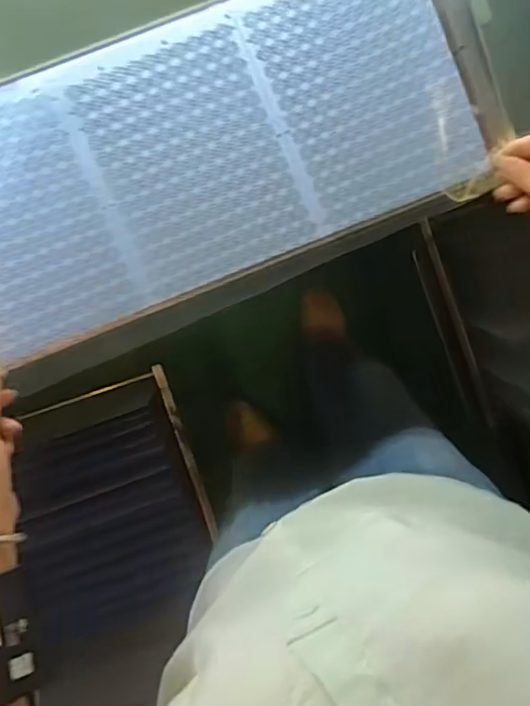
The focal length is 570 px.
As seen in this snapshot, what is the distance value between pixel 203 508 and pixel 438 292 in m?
0.586

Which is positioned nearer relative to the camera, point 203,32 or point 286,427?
point 203,32

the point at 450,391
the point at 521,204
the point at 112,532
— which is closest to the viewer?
the point at 521,204

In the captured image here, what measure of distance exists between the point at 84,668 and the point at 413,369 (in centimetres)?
77.8

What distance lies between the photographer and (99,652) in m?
0.962

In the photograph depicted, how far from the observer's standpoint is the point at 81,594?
3.154 ft

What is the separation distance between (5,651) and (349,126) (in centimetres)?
45.5

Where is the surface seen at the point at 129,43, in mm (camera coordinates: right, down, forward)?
(-118, -274, 474)

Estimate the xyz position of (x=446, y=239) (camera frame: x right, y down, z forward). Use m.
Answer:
(0.333, -0.214, 1.005)

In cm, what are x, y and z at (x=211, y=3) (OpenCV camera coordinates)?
(-4.7, -31.1, 46.9)

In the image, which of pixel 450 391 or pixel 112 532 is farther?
pixel 450 391

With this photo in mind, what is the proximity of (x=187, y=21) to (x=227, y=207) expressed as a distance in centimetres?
16.6

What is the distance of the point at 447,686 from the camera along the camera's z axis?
0.237 meters

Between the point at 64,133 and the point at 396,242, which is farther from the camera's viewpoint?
the point at 396,242

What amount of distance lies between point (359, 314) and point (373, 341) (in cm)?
6.7

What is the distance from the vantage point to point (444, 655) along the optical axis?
0.245 m

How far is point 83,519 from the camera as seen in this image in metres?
0.963

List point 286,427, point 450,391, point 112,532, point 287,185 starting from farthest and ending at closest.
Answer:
point 286,427
point 450,391
point 112,532
point 287,185

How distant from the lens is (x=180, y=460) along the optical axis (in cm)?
105.0

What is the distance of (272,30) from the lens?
18.62 inches

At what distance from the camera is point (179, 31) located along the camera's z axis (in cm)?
47.2

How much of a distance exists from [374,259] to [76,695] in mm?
904

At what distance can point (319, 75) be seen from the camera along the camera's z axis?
480mm
